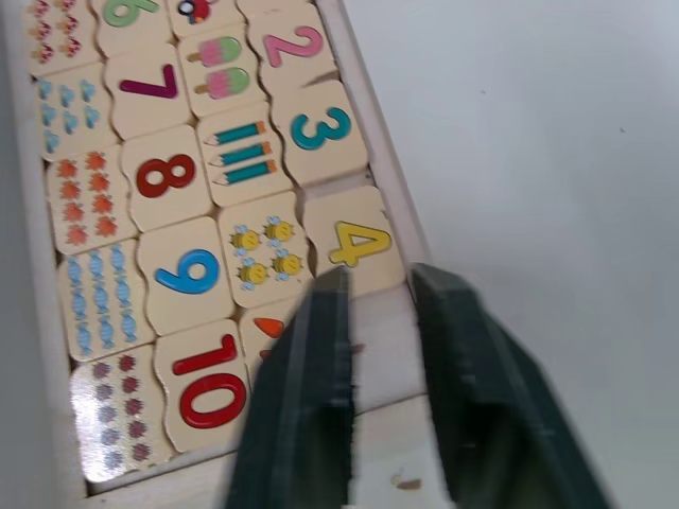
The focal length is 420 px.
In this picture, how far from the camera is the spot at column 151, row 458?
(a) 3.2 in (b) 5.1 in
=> b
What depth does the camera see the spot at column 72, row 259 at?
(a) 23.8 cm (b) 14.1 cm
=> b
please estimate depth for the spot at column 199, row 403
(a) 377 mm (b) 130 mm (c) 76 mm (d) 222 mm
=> b
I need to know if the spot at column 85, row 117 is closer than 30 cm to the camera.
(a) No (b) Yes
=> b
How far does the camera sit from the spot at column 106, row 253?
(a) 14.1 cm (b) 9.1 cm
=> a
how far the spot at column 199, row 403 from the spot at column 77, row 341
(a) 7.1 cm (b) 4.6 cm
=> b
